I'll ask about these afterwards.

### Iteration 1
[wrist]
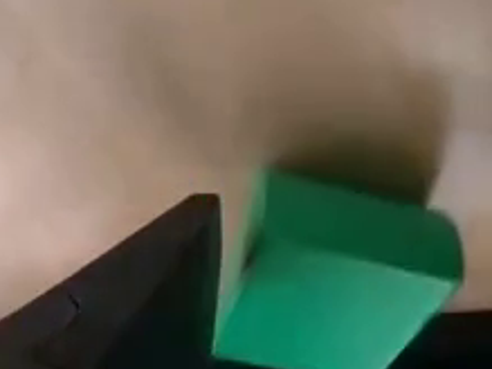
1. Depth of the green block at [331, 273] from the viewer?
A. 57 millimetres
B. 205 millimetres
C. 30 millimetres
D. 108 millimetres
D
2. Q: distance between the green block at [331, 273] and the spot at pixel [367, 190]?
18 millimetres
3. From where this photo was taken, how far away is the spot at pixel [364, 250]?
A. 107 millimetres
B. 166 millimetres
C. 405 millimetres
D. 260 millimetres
A

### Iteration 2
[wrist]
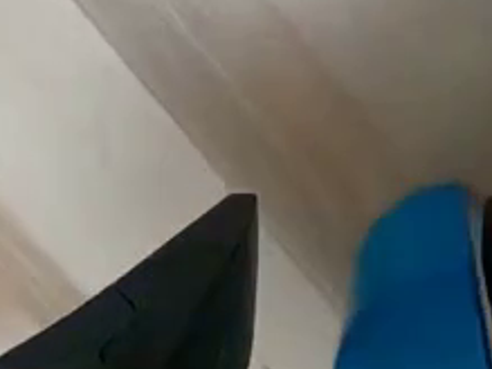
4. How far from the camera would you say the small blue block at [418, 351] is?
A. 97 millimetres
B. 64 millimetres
A

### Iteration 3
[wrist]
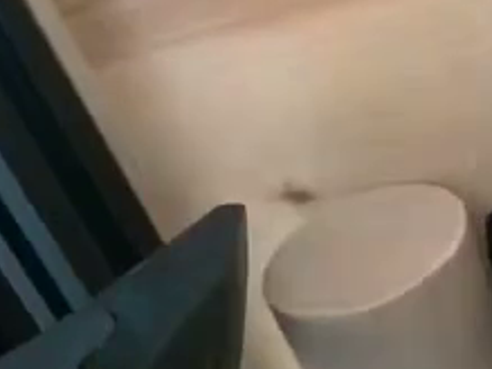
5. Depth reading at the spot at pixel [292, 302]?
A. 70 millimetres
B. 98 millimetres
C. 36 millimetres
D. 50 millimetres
B
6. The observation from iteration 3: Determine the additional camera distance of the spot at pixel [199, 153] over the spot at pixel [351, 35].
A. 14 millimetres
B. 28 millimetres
B
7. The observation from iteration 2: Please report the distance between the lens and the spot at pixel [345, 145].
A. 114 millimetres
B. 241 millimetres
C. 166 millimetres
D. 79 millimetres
A
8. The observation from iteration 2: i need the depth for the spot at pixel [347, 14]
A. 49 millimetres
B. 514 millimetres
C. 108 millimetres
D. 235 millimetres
C
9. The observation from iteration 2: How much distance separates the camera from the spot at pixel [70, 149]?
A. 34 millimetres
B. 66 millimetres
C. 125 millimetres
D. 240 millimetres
C
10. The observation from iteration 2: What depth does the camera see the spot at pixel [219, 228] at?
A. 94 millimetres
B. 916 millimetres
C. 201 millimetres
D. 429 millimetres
A
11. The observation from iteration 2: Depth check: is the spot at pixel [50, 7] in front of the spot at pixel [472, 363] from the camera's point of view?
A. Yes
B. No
B
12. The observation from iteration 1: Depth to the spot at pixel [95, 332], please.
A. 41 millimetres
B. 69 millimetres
B
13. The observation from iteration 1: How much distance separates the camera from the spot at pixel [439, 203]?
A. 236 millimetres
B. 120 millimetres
B
